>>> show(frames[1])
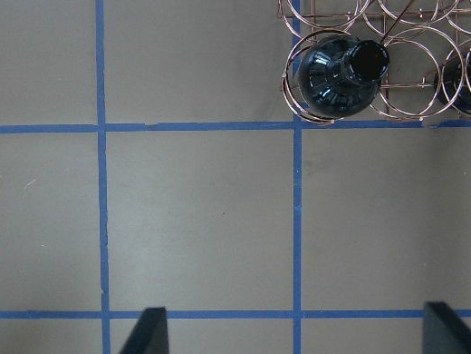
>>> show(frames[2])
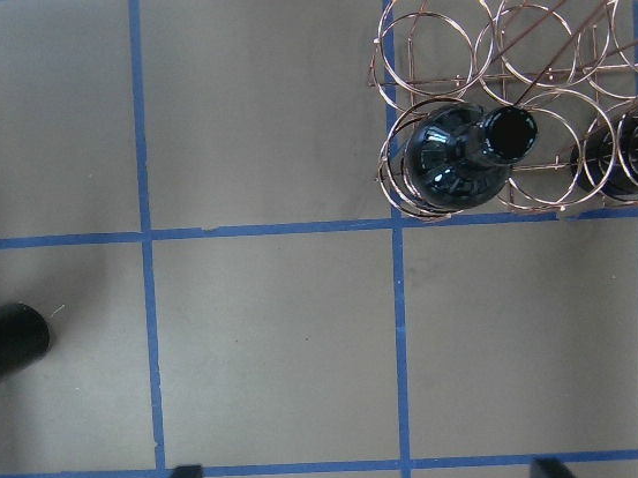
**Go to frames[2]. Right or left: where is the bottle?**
right

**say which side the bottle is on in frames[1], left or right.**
right

